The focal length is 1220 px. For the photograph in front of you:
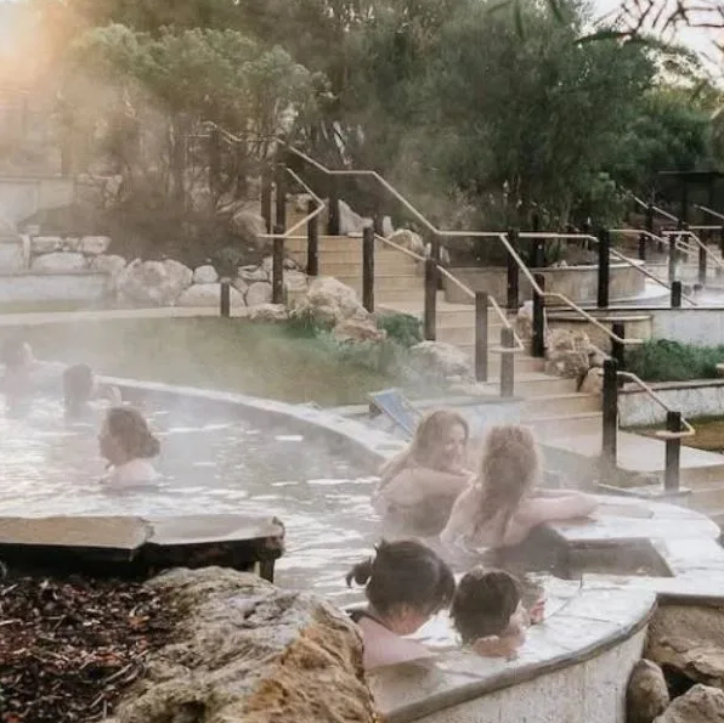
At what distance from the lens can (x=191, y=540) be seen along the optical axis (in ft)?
10.8

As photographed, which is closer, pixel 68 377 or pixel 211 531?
pixel 211 531

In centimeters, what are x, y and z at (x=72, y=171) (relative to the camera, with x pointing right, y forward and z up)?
(-521, 2256, 345)

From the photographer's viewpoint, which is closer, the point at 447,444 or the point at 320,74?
the point at 447,444

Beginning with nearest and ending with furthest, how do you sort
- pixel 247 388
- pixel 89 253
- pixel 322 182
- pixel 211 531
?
pixel 211 531 → pixel 247 388 → pixel 89 253 → pixel 322 182

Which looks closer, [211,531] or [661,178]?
[211,531]

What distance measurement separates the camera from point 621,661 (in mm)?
4250

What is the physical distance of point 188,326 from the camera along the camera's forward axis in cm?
1437

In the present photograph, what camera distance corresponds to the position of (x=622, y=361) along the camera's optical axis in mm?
12354

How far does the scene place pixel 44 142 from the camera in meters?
25.2

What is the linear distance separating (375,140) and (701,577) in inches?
793

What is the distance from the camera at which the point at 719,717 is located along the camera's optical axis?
3.99m

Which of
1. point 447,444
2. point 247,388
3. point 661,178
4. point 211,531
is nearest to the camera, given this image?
point 211,531

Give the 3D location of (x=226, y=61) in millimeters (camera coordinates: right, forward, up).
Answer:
(-2322, 21251, 5210)

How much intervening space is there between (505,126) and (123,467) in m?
15.7

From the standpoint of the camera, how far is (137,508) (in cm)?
719

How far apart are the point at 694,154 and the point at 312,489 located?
88.4 feet

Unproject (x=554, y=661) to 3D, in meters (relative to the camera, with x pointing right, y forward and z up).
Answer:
(0.61, 3.85, -0.95)

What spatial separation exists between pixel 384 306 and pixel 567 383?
3727 mm

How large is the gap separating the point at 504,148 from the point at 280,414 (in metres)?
13.3

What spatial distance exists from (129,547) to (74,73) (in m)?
19.9

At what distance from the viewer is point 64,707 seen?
238 centimetres

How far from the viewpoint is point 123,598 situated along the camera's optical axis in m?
2.96
